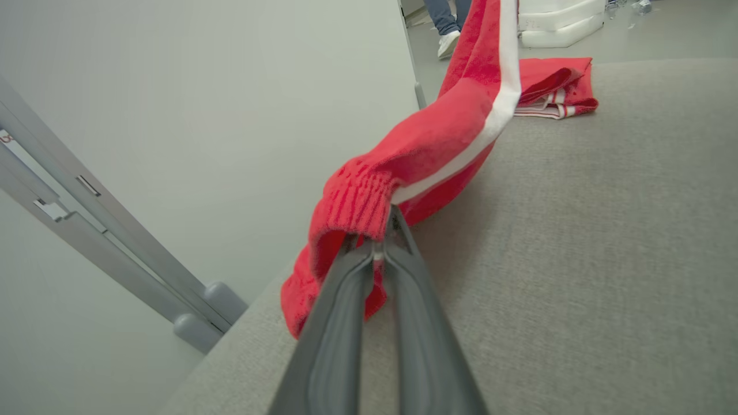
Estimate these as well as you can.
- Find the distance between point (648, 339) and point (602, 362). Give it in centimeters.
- The distance is about 2.9 cm.
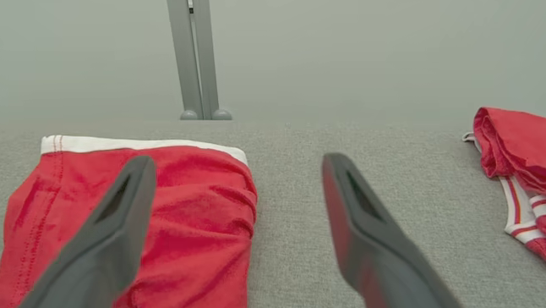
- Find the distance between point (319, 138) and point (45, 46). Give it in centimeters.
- The distance is about 65.6 cm.
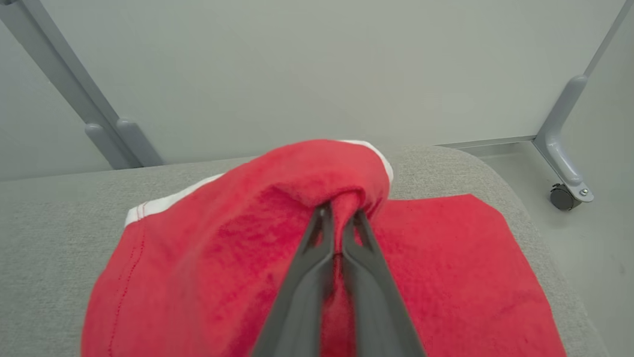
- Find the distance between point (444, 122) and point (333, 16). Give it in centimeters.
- The distance is about 35.2 cm.
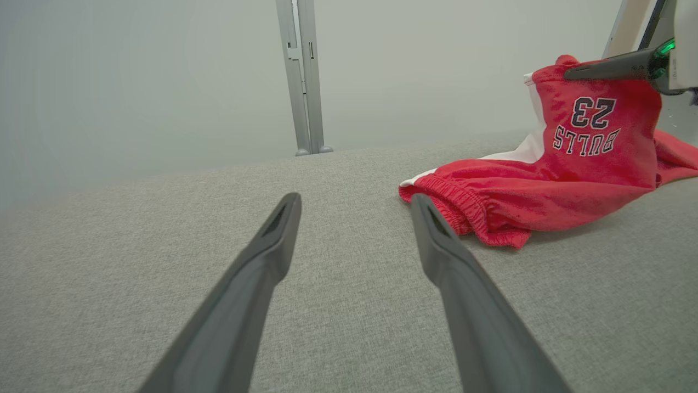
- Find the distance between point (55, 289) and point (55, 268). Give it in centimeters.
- The distance is about 3.3 cm.
